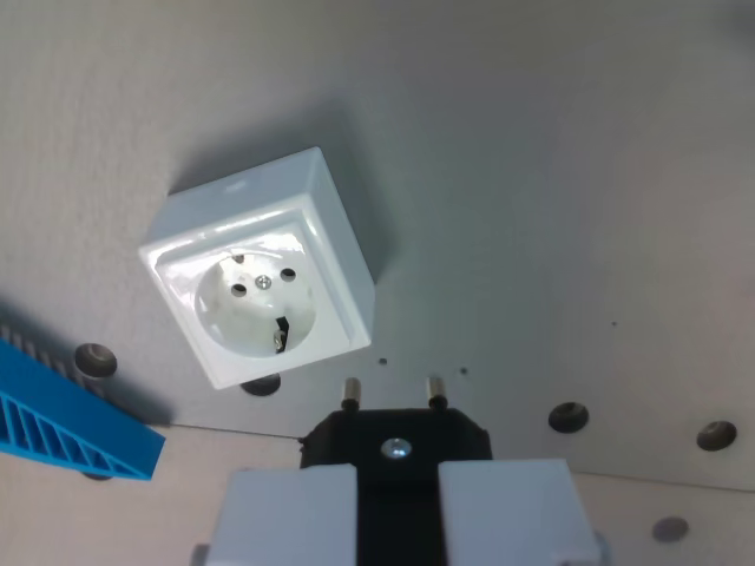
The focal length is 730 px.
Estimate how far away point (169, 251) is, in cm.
23.2
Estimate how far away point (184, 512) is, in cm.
35.3
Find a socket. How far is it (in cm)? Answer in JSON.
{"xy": [250, 254], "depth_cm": 23.2}
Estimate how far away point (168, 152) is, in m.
0.26
